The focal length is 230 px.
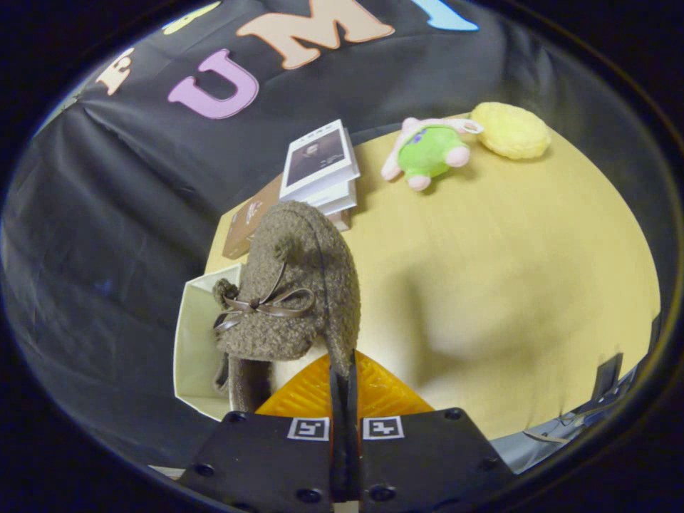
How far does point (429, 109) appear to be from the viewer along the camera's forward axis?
55.0 cm

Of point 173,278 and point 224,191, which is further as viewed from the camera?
point 224,191

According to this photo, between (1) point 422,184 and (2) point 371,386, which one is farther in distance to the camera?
(1) point 422,184

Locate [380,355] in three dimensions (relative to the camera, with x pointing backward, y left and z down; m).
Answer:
(-0.335, -0.060, 0.179)

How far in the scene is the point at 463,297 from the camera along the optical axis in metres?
0.314

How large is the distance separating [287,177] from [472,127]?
408 mm

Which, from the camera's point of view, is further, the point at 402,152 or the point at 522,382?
the point at 402,152

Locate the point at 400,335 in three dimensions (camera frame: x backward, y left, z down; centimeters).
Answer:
(-33.4, -9.1, 13.9)

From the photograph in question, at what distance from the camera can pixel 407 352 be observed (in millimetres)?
318

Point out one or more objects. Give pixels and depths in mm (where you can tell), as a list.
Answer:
- brown booklet (248, 221): 577 mm
- wooden table (511, 285): 283 mm
- open white storage box (198, 342): 366 mm
- dark stand (605, 377)
- fuzzy brown shoe (294, 285)

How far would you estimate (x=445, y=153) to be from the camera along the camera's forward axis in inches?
13.07

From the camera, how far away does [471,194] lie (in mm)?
373

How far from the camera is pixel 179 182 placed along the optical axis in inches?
31.01

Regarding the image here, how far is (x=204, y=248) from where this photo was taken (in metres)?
0.905

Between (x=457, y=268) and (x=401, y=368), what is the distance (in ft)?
0.648

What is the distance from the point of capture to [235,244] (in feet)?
1.898

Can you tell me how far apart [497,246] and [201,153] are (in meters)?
0.996

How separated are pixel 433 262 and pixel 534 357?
245 millimetres
